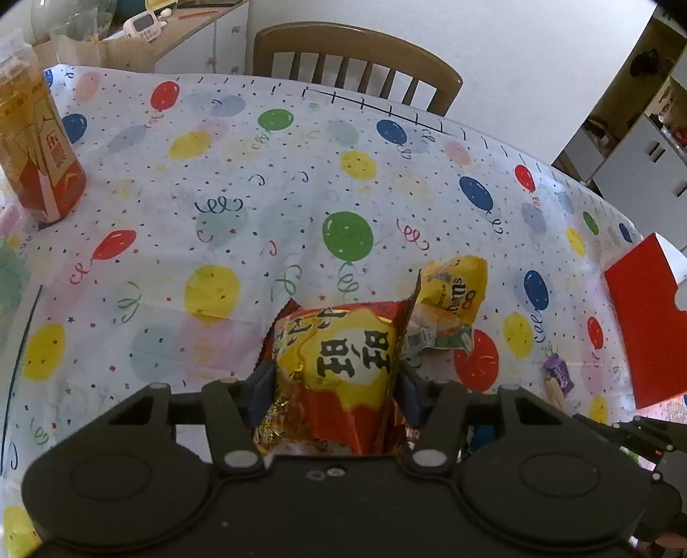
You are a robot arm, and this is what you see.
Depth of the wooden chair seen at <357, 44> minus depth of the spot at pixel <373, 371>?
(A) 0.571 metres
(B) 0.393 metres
(B) 0.393 metres
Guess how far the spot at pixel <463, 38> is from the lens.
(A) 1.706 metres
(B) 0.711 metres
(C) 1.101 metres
(B) 0.711 metres
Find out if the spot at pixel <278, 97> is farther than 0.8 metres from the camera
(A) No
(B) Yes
(A) No
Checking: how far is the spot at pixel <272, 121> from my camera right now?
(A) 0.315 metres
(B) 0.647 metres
(A) 0.315 metres
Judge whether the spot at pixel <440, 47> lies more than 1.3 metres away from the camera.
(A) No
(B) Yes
(A) No
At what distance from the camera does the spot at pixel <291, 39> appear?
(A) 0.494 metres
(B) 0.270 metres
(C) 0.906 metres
(A) 0.494 metres
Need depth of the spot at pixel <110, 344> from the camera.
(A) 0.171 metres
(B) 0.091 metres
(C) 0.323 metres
(A) 0.171 metres
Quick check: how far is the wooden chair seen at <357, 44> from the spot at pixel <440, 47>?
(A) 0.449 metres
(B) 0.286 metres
(A) 0.449 metres
